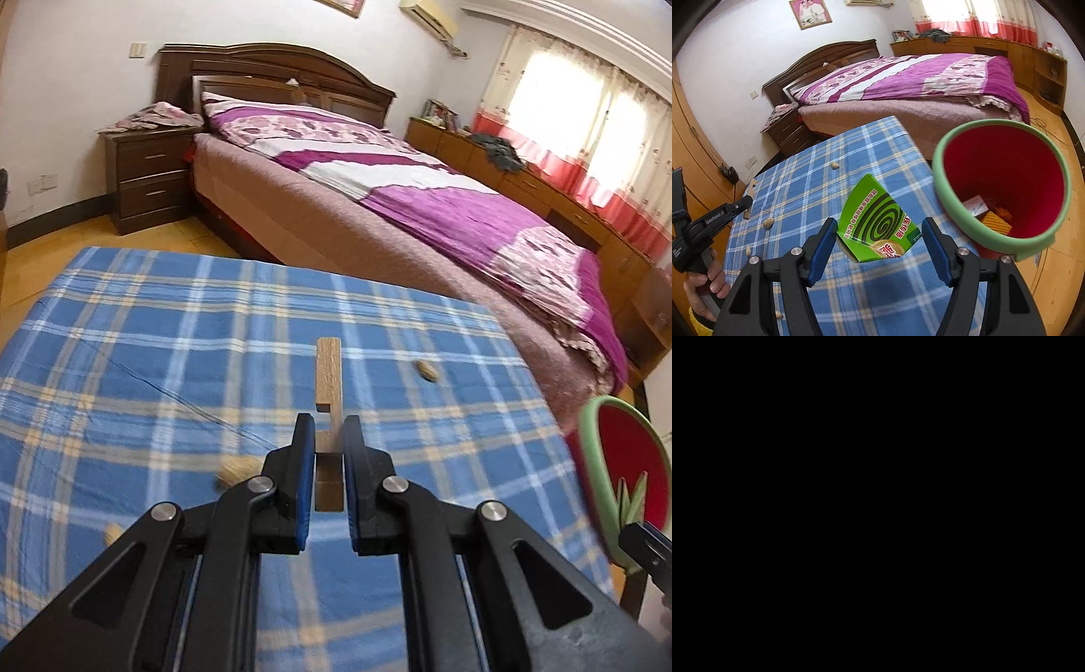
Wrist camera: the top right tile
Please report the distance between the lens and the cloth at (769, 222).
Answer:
around 265 millimetres
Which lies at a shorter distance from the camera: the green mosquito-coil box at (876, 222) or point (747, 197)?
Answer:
the green mosquito-coil box at (876, 222)
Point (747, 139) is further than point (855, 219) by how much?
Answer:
around 1260 millimetres
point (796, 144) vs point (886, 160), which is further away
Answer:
point (796, 144)
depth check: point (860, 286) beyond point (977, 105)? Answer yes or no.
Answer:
no
